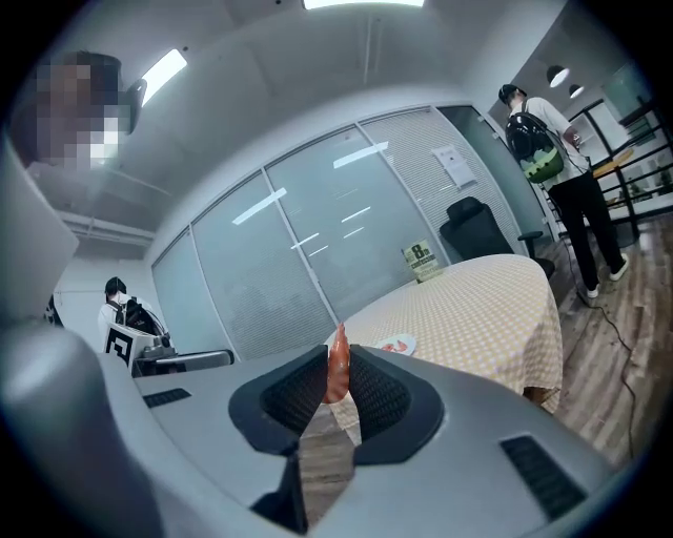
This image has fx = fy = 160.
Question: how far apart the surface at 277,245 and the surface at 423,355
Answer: 1.33 m

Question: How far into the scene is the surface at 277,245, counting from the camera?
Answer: 1.35 m

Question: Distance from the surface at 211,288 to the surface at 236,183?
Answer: 1.13 m

